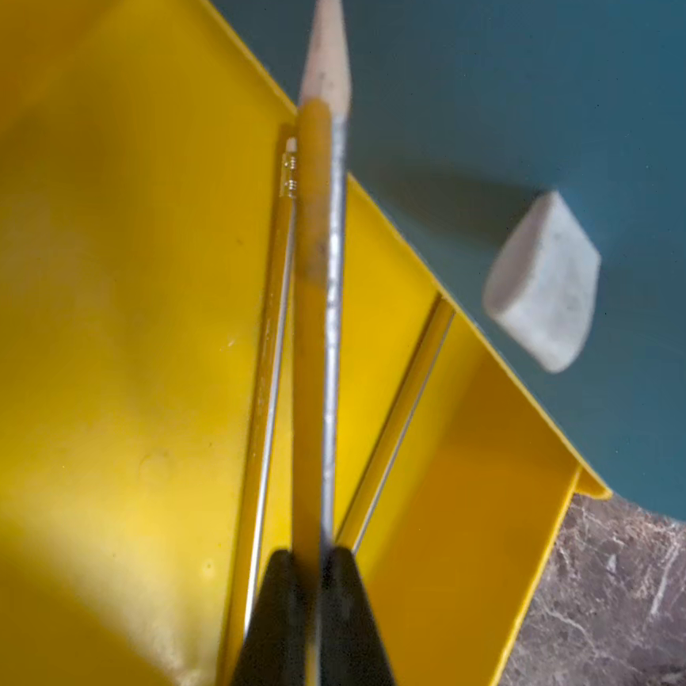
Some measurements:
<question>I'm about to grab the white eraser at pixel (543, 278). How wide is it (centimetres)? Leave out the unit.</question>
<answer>1.7</answer>
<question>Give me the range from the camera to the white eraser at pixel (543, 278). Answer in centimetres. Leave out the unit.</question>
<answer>7.9</answer>
